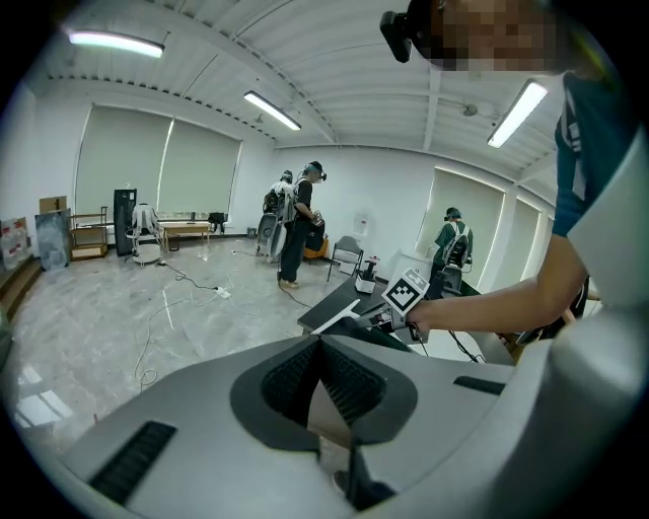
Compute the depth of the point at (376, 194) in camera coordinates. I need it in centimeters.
303 cm.
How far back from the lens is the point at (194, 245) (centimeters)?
275 cm.
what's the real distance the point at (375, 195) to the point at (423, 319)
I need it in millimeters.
3270 mm.
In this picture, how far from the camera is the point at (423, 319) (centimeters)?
29 cm.
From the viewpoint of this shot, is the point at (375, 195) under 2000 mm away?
No.
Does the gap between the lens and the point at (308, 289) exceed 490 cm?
No.
